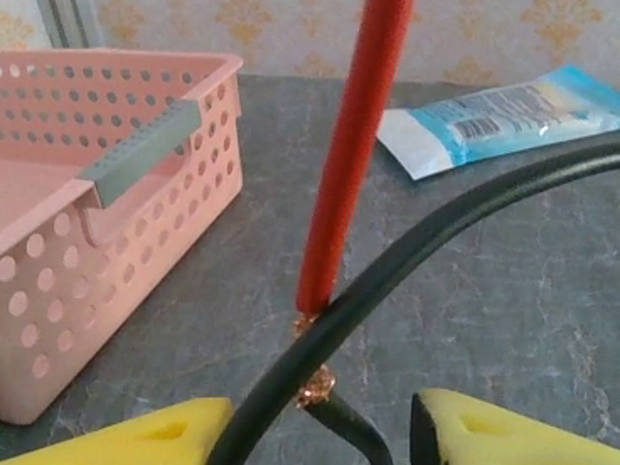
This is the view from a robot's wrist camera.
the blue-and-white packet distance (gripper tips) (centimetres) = 35.8
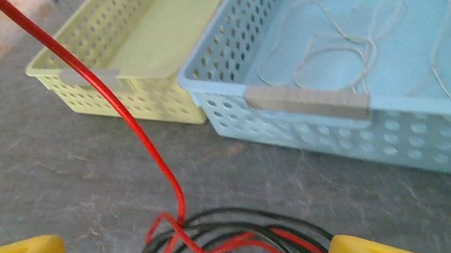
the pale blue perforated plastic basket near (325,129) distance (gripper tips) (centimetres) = 18.4
